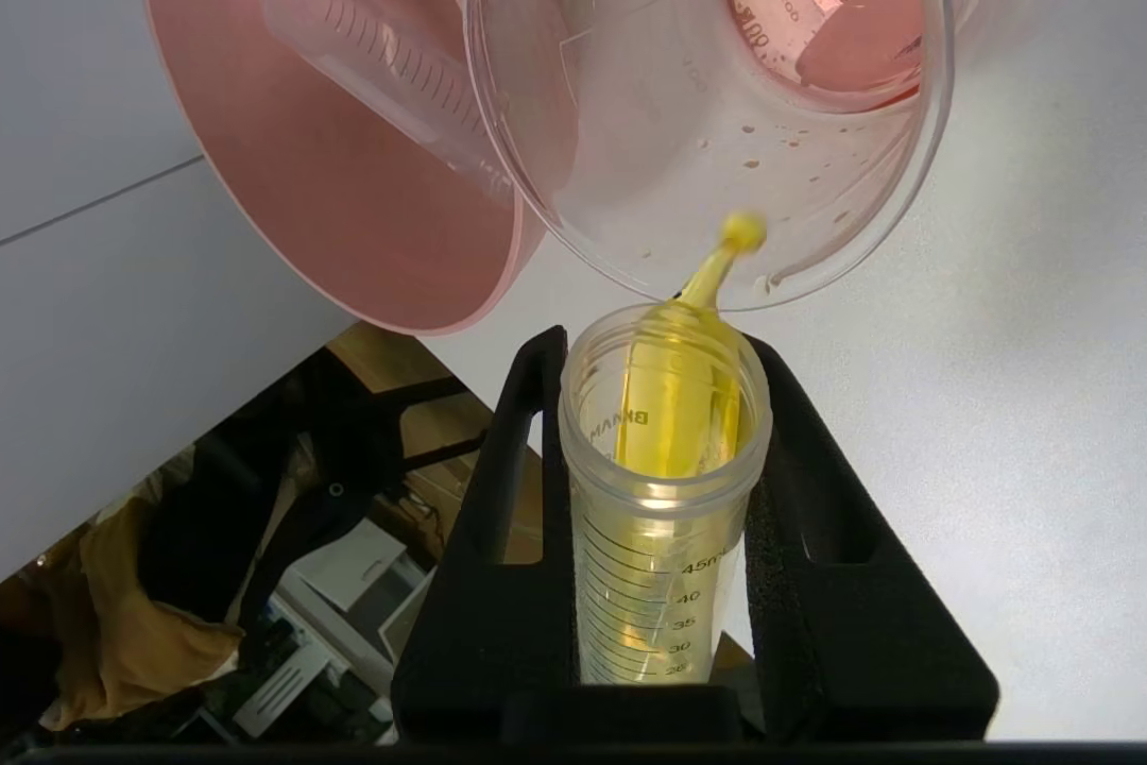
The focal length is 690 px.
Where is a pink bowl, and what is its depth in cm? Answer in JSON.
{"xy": [381, 226], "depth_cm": 27.0}
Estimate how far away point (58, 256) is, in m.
0.36
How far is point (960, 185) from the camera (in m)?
0.19
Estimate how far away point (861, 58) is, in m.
0.19
